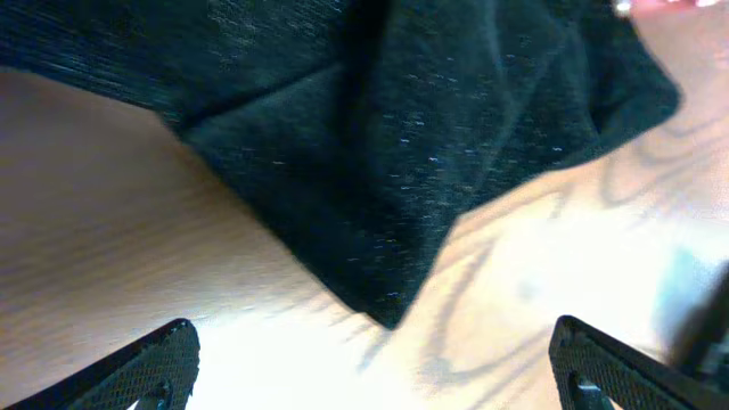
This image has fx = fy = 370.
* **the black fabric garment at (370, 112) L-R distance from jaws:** 0.2cm right.
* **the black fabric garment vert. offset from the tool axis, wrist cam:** 3.3cm up.
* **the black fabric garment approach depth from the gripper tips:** 11.5cm.
